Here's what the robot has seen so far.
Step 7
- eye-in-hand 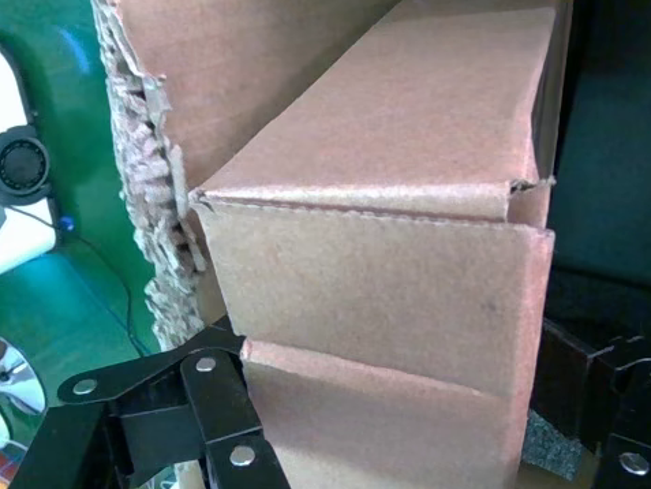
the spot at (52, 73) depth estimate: 5.1 feet
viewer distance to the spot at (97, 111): 5.1 feet
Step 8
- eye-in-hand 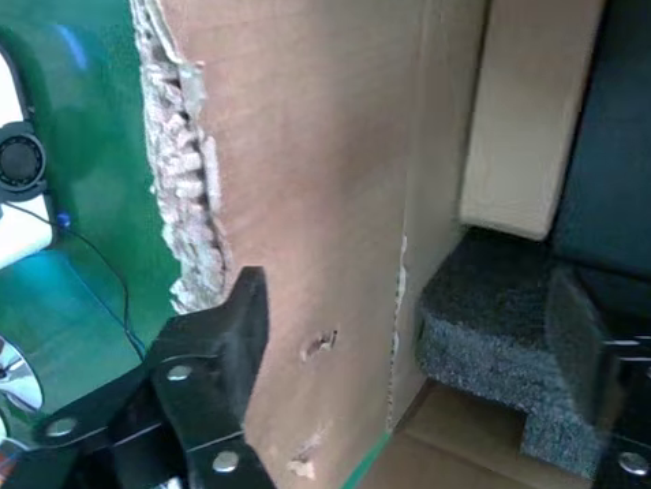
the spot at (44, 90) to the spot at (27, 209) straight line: 1.0 feet
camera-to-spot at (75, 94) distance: 5.1 feet
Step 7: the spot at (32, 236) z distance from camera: 5.5 feet
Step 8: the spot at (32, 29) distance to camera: 5.0 feet
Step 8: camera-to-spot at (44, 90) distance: 5.2 feet
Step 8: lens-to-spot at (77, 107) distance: 5.2 feet
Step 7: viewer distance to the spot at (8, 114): 5.1 feet
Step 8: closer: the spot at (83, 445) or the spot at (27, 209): the spot at (83, 445)
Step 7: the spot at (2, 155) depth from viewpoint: 5.1 feet
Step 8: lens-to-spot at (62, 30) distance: 4.9 feet
